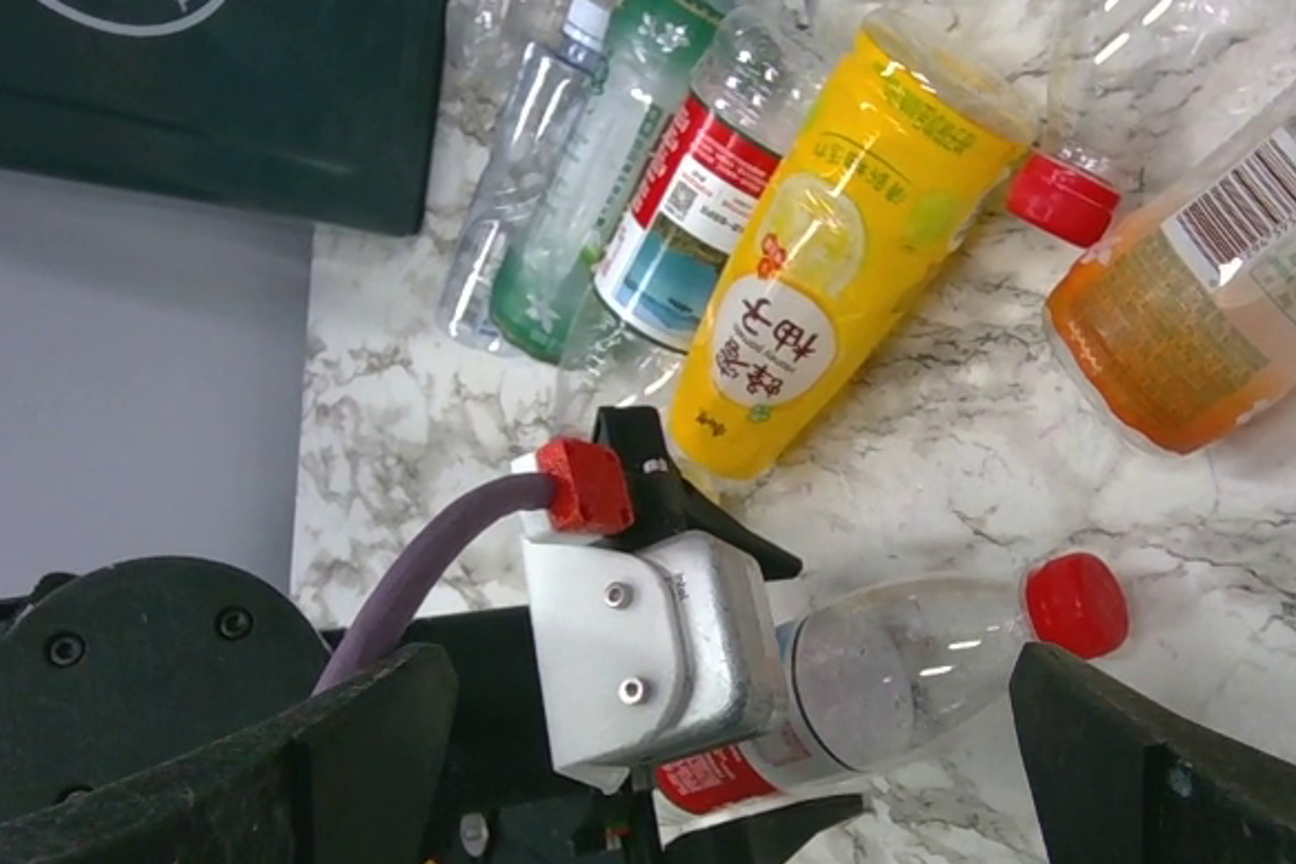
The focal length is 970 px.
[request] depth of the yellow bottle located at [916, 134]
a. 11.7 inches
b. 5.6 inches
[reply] a
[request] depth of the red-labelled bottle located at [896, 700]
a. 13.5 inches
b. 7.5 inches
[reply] a
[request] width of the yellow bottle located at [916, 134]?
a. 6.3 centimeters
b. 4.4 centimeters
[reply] a
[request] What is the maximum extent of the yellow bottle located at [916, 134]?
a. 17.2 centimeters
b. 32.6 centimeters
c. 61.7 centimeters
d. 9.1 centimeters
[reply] a
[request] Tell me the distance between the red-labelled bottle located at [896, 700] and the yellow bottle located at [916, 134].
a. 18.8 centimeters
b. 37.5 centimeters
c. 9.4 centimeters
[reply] a
